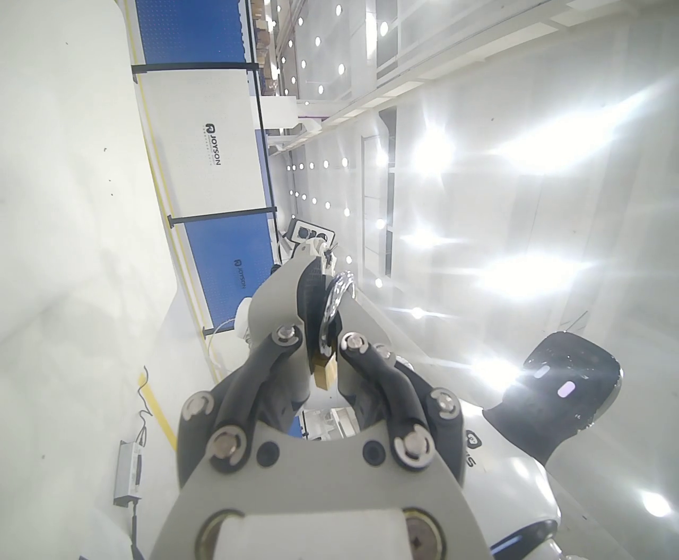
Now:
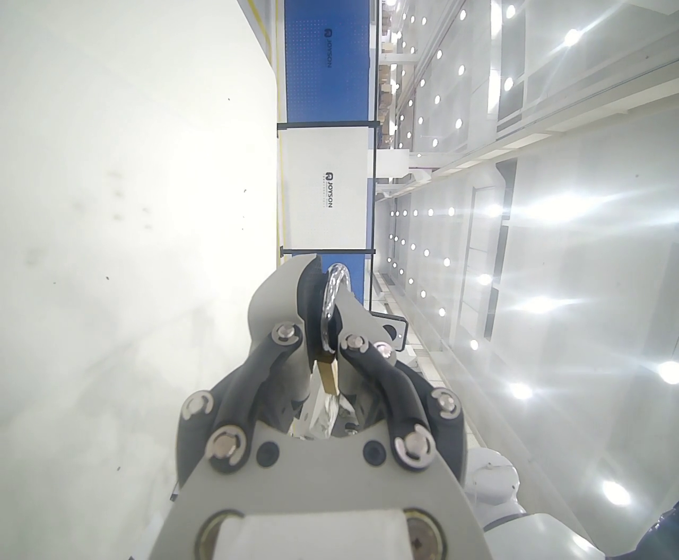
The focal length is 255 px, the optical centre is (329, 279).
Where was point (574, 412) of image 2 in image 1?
[458, 320]
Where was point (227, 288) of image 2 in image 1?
[108, 267]
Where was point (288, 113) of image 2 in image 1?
[146, 52]
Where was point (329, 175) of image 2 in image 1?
[209, 127]
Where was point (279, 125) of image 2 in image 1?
[135, 68]
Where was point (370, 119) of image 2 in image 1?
[247, 60]
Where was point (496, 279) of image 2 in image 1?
[389, 223]
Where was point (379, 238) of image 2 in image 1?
[279, 195]
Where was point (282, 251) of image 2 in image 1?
[171, 221]
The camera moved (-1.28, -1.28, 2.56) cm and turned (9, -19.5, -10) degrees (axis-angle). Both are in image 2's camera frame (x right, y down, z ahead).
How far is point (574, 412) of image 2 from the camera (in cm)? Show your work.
Same point in image 1: (458, 320)
Lens distortion: too large to triangulate
Depth by eye ~ 341.6 cm
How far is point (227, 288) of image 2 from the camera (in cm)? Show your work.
Same point in image 1: (108, 267)
Lens distortion: too large to triangulate
Depth by eye ~ 38.1 cm
